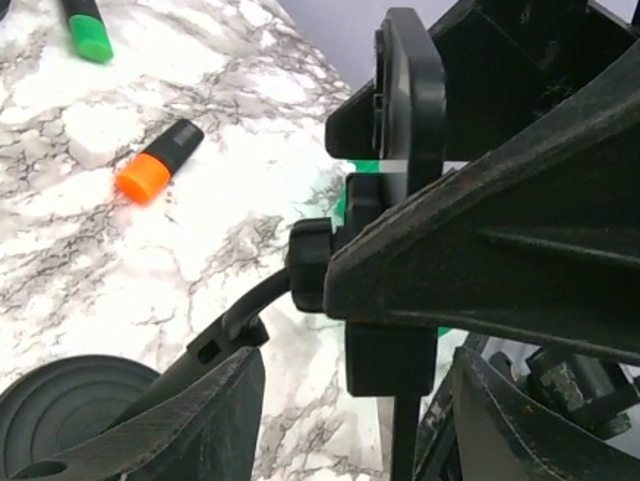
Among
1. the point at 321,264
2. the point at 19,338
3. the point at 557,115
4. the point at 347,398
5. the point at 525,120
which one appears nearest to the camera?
the point at 557,115

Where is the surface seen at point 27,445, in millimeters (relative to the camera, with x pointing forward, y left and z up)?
(273, 135, -95)

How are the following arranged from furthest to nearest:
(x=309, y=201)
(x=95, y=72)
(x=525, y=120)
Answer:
(x=309, y=201) > (x=95, y=72) > (x=525, y=120)

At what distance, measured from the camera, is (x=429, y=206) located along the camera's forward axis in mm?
112

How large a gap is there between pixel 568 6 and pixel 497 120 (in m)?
0.039

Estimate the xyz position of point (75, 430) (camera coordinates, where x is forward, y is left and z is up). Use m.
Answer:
(0.286, 0.119, -0.093)

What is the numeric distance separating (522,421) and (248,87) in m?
0.557

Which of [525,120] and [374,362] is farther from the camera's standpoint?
[525,120]

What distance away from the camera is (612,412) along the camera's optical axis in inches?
15.82

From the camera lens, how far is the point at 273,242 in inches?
19.13

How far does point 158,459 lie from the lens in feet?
0.261

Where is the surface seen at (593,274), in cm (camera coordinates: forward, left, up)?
(11.7, -5.9, -0.7)

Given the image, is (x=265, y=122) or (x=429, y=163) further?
(x=265, y=122)

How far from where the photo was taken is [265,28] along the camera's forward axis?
704 mm

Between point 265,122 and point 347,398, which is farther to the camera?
point 265,122

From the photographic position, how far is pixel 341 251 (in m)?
0.123

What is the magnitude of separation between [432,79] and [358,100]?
70 mm

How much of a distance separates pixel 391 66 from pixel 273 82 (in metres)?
0.517

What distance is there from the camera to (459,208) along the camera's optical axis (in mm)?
109

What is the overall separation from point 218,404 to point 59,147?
0.355 m

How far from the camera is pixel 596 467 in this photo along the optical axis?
0.068 metres

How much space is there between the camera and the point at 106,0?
543 millimetres

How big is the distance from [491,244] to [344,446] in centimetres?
32.2
